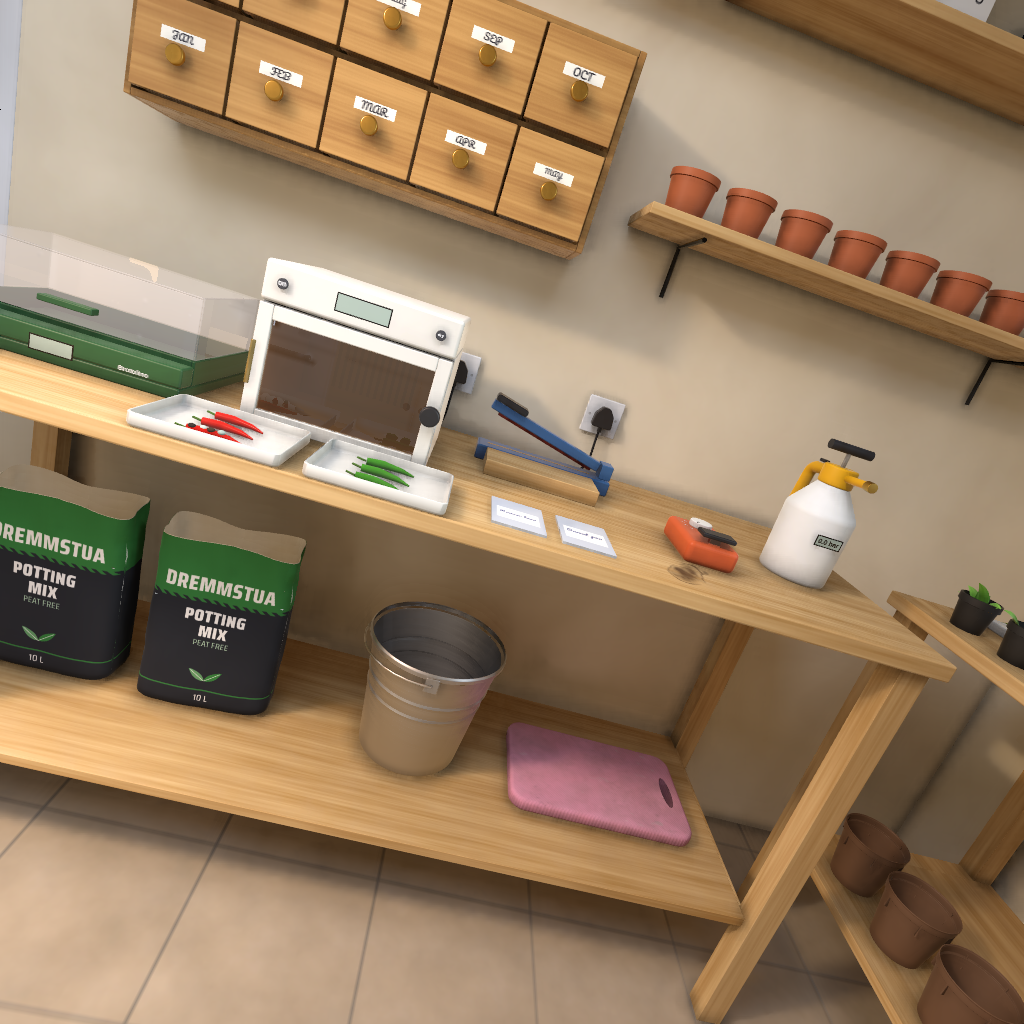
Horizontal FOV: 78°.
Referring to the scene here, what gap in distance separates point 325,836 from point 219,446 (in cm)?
94.2

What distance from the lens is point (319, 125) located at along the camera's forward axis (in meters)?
1.059

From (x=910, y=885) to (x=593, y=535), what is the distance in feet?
3.308

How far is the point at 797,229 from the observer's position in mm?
1189

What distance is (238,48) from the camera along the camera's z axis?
3.351 ft

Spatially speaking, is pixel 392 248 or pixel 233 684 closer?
pixel 233 684

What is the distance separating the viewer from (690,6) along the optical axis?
1185mm

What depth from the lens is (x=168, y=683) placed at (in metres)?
1.200

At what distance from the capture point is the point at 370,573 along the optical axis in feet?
5.030

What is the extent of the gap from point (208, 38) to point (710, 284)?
39.95 inches

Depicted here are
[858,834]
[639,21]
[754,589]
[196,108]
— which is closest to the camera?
[754,589]

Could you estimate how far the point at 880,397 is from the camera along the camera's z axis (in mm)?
1431

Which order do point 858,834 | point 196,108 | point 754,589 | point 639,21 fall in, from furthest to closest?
point 858,834
point 639,21
point 196,108
point 754,589

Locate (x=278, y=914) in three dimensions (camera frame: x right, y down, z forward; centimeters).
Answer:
(-43.3, 74.6, 116.0)

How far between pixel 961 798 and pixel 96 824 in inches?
81.44

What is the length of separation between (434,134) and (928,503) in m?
1.376

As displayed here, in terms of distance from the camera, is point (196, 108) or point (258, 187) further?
point (258, 187)

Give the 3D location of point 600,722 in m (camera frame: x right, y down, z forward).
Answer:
(0.229, 0.545, 1.622)

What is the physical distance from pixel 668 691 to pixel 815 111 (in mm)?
1355

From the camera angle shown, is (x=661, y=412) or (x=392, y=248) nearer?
(x=392, y=248)

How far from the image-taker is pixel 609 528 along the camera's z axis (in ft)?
3.518

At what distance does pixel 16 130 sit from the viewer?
47.93 inches

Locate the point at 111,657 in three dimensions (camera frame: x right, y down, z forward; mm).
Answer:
(-775, 281, 1211)
